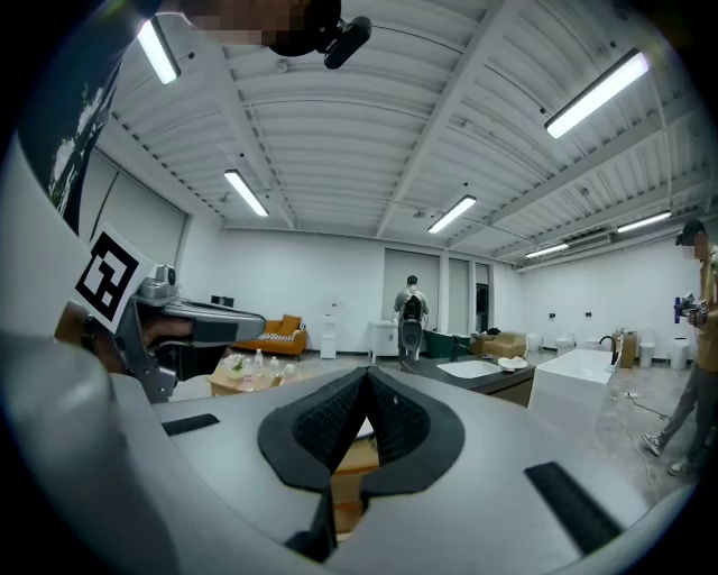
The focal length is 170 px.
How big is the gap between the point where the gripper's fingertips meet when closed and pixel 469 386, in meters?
0.837

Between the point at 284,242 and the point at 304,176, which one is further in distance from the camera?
the point at 284,242

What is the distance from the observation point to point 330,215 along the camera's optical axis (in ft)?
10.574

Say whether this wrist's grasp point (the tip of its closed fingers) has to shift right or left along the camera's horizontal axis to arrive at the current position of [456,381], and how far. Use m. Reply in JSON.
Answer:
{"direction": "right", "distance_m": 0.445}

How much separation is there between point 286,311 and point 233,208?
8.176 ft

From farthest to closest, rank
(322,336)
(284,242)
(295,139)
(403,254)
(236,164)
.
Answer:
(403,254) > (284,242) > (322,336) > (236,164) > (295,139)

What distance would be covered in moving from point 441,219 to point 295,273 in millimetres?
3014

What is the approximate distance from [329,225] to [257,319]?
3746 millimetres

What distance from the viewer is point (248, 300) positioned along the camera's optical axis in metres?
3.254

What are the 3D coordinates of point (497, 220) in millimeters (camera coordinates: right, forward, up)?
(2268, 2442, 1165)

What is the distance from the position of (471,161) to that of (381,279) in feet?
9.012

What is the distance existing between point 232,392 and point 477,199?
366.7 cm

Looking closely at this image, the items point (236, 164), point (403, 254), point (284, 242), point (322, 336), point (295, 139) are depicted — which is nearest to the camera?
point (295, 139)

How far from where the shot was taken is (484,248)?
4124 mm

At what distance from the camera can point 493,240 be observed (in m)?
3.557

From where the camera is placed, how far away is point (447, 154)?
1.547 meters

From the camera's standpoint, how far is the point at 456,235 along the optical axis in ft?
11.896

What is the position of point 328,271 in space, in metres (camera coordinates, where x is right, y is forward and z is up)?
(-0.868, 3.613, 0.343)

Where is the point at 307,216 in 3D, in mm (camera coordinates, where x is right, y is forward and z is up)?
(-1258, 3282, 1481)

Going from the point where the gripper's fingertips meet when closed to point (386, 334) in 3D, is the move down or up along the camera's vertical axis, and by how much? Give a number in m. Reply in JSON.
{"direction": "down", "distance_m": 0.864}

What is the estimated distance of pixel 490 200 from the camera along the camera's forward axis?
2.182 metres

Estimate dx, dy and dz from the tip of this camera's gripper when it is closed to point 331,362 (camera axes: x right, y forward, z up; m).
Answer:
(-0.676, 2.865, -1.348)

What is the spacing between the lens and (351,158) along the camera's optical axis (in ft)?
5.866

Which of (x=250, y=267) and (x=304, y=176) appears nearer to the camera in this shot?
(x=304, y=176)

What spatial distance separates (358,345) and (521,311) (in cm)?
514.2

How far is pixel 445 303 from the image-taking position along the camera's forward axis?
3.968 meters

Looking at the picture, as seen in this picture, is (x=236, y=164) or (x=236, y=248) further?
(x=236, y=248)
